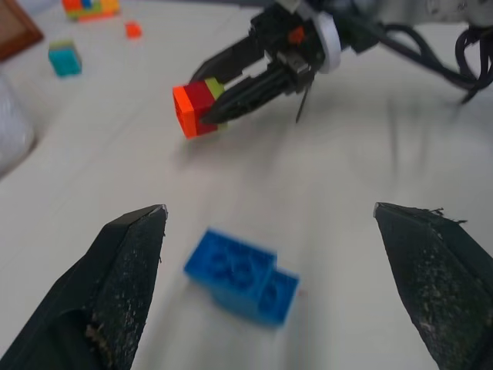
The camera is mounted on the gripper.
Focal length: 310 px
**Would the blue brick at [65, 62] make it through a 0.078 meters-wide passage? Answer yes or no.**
Yes.

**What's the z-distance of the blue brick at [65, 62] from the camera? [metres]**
Roughly 0.407 meters.

